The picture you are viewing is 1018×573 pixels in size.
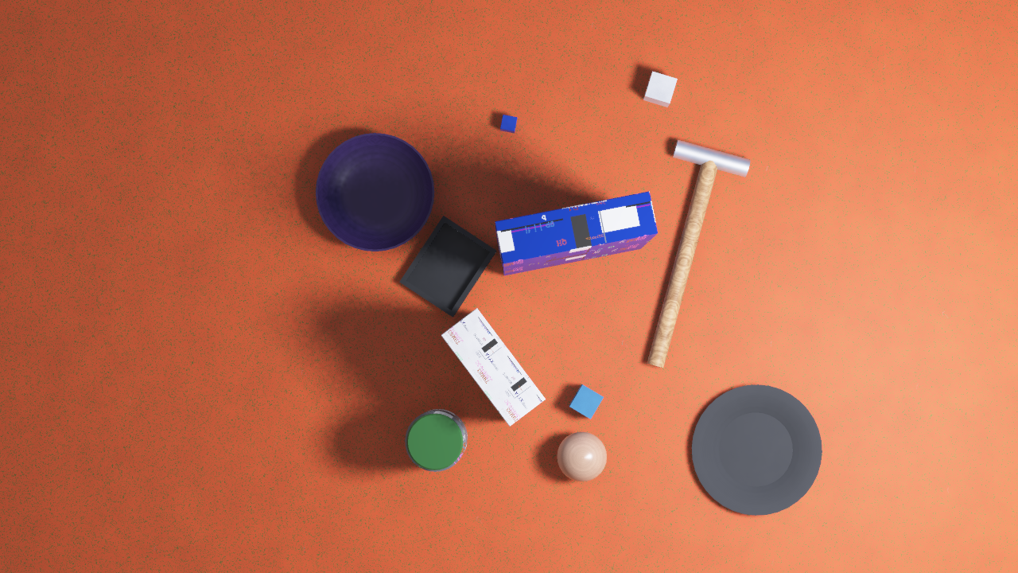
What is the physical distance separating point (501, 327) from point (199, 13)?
0.64 meters

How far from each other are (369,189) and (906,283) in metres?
0.80

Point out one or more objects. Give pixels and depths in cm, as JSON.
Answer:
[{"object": "jar", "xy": [436, 440], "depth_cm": 235.1}, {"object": "block", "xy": [660, 89], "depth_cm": 246.7}]

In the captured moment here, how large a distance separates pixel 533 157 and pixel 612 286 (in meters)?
0.22

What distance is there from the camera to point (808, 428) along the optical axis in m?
2.47

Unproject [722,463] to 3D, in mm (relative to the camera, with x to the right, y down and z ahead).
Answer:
(311, 258, 2475)

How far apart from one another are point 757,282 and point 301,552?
2.539 feet

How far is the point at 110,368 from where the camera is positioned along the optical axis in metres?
2.49

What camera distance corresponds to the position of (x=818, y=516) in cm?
247.5

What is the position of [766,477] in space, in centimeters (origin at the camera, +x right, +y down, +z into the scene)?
(37.5, 27.7, 247.4)

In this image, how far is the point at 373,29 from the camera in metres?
2.51

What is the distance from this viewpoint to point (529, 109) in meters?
2.50

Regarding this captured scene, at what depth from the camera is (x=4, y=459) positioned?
248.2 centimetres

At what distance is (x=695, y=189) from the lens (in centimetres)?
247.9

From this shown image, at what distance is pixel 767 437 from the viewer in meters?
2.48
